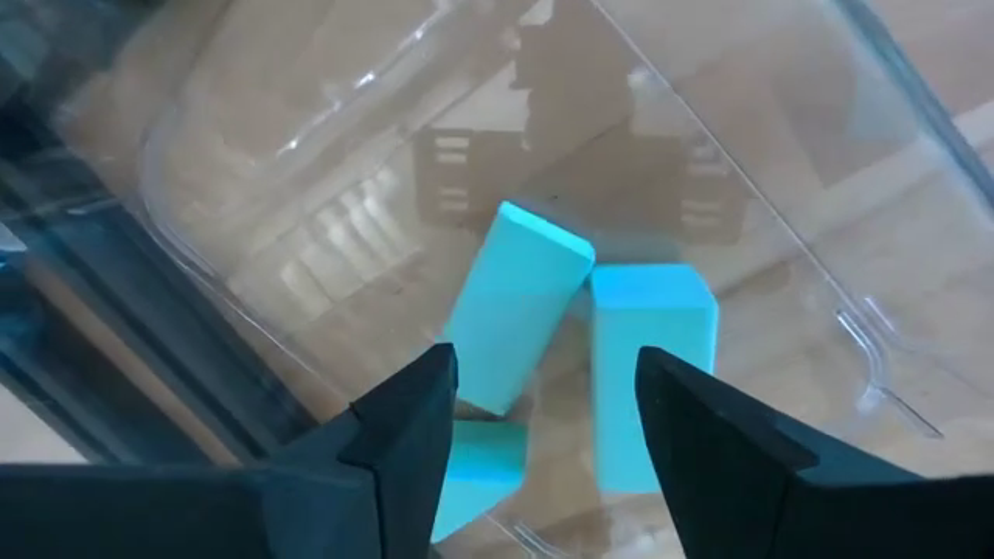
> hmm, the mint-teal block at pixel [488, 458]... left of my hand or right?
Left
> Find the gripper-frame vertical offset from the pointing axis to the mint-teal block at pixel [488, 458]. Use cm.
5.3 centimeters down
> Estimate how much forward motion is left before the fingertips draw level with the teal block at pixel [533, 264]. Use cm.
4.0 centimeters
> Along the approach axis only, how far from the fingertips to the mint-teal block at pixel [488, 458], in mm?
37 millimeters
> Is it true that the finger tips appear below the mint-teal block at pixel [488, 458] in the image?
No
